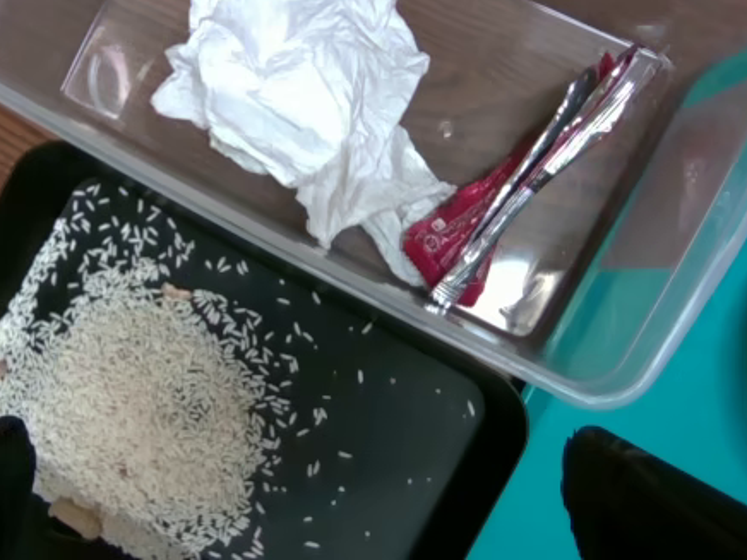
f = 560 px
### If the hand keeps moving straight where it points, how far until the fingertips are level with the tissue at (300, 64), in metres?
0.210

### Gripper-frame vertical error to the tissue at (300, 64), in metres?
up 0.036

